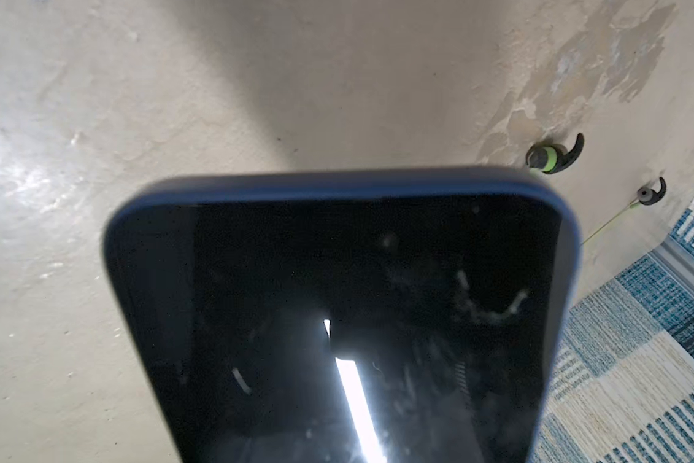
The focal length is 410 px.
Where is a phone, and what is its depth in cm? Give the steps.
Location: (348, 446)
Edge pixels: (161, 409), (543, 395)
Apparent size = √((543 − 161)² + (409 − 395)²) = 382 px
True size ≈ 7.0 cm
Distance from the camera = focal length × true size / apparent size = 410 × 7.0 / 382 = 7.5 cm
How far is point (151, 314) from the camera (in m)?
0.065
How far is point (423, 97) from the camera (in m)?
0.159
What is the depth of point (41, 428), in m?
0.183
